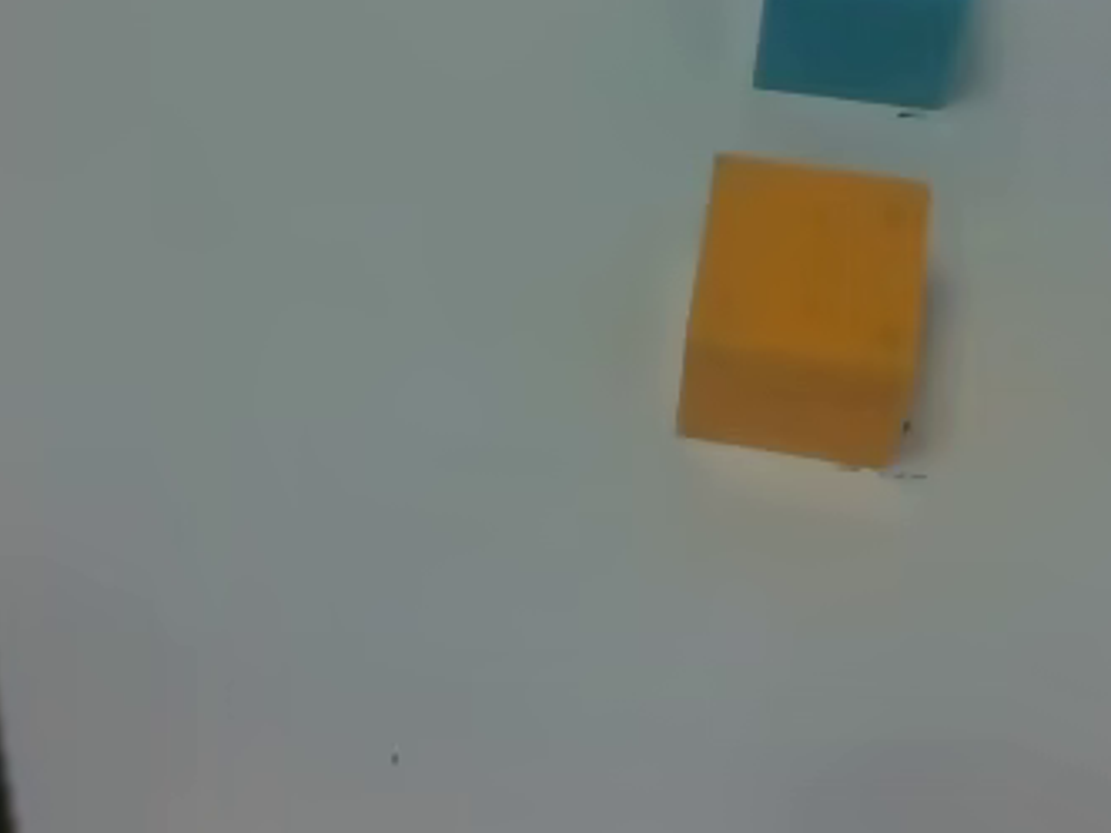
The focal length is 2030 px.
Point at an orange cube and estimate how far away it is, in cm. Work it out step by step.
Location: (814, 269)
Edges: (788, 448), (828, 170)
Span in pixels = sqrt((828 - 788)^2 + (448 - 170)^2) = 281 px
Real span ≈ 5.1 cm
Depth = focal length * real span / span in pixels = 2030 * 5.1 / 281 = 36.8 cm
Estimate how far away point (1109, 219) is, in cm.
41.2
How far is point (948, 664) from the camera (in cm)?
35.2
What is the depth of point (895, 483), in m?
0.373
